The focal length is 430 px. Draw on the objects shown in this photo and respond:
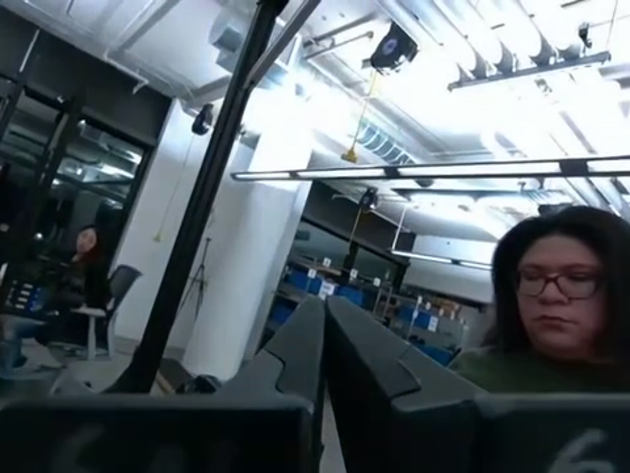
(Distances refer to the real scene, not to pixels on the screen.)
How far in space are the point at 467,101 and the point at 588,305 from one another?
2772mm

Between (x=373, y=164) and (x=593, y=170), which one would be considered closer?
(x=593, y=170)

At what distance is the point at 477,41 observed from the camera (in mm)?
2380

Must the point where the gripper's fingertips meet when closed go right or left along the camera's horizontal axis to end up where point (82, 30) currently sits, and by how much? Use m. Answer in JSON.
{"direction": "left", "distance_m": 2.145}

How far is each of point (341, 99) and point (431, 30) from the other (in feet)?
4.70

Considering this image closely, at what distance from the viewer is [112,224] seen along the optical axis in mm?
4429

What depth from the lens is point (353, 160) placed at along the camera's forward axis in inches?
161.78

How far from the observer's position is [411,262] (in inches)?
229.50

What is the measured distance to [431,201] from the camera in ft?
17.57

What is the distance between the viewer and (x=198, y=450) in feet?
0.11

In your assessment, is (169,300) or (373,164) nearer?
(169,300)

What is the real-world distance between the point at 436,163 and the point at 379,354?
12.234ft

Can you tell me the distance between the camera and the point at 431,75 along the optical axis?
115.75 inches

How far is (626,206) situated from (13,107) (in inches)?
206.78

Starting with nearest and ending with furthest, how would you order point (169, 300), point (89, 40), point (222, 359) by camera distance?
point (169, 300) < point (89, 40) < point (222, 359)

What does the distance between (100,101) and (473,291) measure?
4.91 metres

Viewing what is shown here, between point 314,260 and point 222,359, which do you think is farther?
point 314,260

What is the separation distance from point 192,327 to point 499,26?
13.217ft

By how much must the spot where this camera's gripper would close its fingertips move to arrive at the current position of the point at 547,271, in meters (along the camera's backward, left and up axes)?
(-0.465, -0.302, -0.026)

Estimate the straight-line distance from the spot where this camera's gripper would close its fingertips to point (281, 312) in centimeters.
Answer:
526.0

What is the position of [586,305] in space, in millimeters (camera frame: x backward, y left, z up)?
(-554, -341, -87)

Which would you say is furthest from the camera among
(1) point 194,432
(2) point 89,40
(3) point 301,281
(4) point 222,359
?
(3) point 301,281

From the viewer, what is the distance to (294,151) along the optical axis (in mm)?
4384

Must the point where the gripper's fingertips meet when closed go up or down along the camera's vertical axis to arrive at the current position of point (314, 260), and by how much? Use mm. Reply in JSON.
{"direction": "down", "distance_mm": 289}

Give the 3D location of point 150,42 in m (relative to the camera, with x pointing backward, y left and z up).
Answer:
(-3.768, 1.500, 1.758)

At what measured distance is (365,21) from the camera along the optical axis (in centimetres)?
293.9

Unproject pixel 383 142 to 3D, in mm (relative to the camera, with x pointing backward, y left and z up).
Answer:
(-3834, -604, 832)
